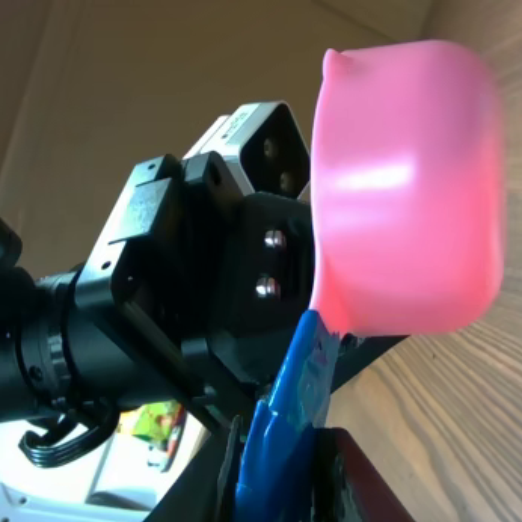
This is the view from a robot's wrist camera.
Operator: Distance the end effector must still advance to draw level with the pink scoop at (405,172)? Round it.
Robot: about 1 in
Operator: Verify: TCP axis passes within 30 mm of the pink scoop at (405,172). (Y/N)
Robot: N
